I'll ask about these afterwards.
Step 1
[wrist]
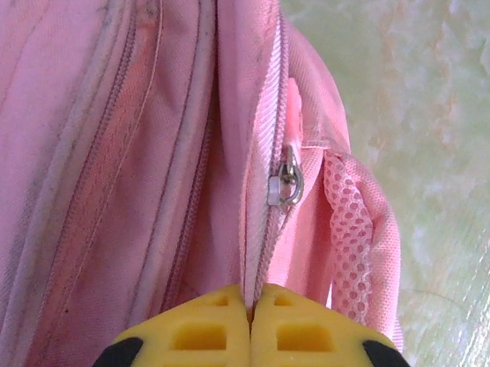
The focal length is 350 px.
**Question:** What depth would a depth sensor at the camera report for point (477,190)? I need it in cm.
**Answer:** 19.6 centimetres.

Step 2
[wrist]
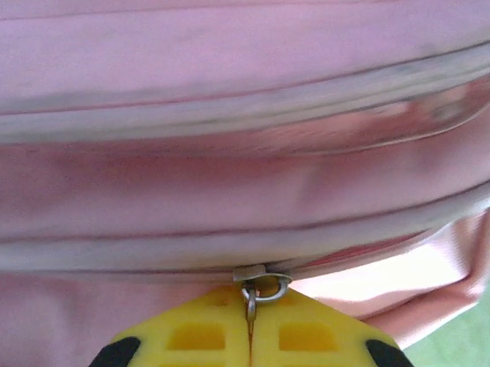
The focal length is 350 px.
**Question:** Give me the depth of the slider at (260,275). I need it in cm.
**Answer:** 8.0 centimetres.

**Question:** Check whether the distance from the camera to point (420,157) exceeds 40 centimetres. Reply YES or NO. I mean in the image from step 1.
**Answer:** NO.

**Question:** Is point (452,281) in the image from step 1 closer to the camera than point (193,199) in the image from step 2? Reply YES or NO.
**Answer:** NO.

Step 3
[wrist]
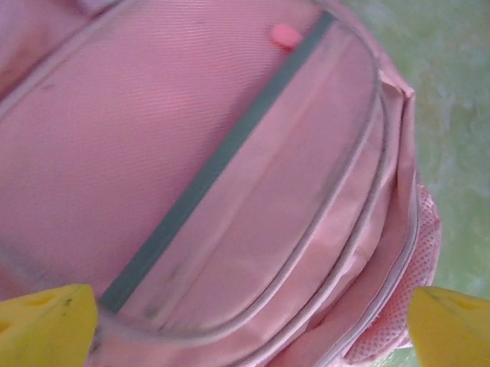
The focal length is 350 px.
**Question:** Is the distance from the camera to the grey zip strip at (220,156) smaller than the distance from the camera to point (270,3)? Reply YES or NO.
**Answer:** YES.

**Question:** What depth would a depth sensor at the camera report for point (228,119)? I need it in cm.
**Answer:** 18.4 centimetres.

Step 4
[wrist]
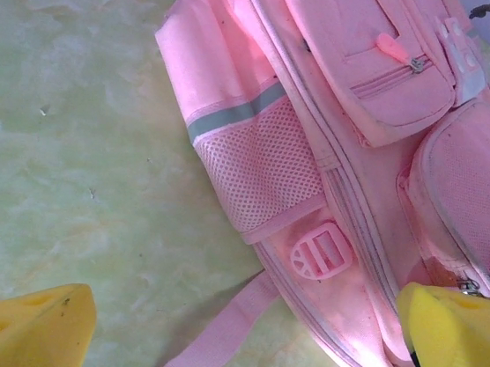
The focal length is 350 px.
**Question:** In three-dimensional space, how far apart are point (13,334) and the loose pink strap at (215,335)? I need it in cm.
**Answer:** 20.8 centimetres.

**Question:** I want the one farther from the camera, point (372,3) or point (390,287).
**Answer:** Point (372,3).

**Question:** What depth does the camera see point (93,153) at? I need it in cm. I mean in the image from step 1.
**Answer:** 10.4 centimetres.

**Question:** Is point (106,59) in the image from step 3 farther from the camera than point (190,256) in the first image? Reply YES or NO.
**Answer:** YES.

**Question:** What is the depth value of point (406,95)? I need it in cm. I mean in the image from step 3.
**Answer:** 24.5 centimetres.

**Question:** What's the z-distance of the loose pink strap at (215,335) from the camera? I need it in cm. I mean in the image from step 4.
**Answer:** 25.6 centimetres.

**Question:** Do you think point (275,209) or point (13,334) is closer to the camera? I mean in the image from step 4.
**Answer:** Point (13,334).

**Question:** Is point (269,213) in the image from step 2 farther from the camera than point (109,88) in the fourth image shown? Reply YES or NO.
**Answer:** NO.

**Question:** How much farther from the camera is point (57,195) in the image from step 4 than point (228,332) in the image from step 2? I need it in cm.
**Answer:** 14.8 centimetres.

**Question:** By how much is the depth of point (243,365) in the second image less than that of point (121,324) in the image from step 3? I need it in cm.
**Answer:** 8.0 centimetres.

